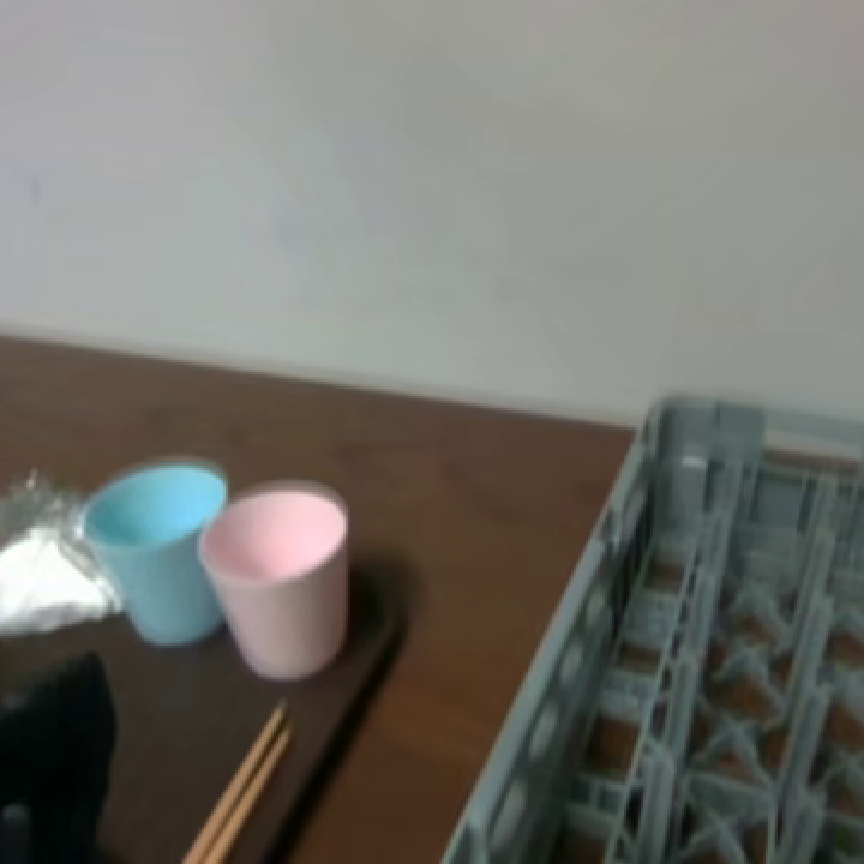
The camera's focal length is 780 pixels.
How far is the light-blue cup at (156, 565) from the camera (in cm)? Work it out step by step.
Actual span ≈ 10.2 cm
Edges: (156, 464), (156, 642)
Apparent span = 642 - 464 = 178 px
Distance from the camera = focal length * actual span / apparent span = 780 * 10.2 / 178 = 44.7 cm
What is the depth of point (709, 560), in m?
0.50
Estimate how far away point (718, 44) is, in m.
0.51
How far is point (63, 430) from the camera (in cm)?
67.0
